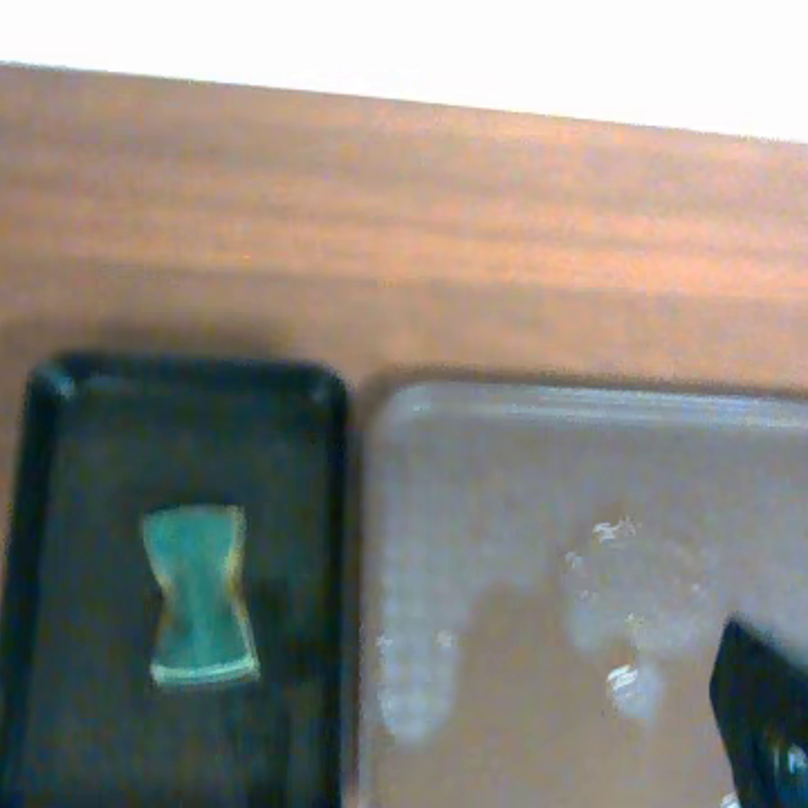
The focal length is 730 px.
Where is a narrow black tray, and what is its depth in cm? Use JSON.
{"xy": [158, 434], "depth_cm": 45.3}
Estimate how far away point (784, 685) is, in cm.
8.0
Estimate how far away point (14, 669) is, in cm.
40.1
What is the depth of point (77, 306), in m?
0.47
